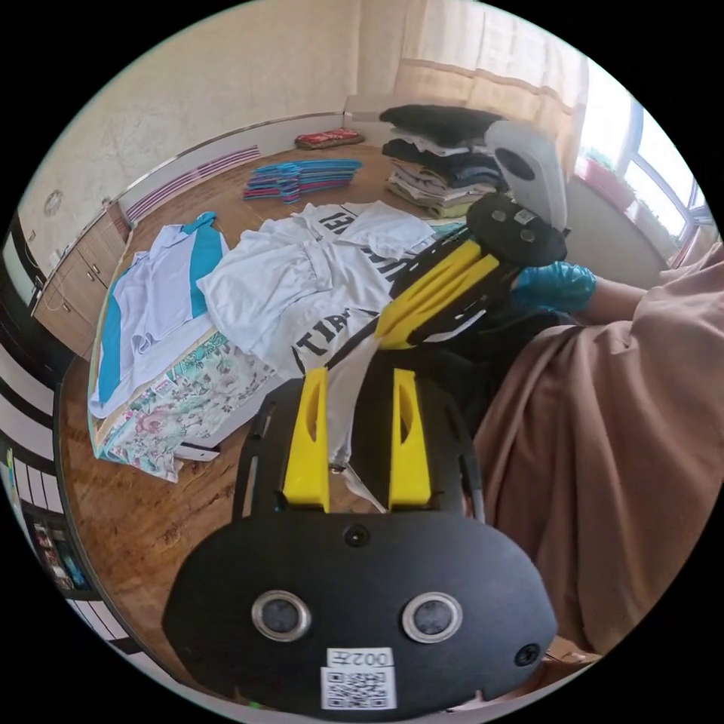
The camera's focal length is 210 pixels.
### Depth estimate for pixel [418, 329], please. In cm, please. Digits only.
11.2

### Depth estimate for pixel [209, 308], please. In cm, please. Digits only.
32.9

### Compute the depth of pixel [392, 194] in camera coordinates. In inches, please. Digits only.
24.7

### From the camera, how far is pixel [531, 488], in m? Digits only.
0.117

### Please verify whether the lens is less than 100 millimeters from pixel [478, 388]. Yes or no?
no

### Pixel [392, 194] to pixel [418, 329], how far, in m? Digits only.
0.806

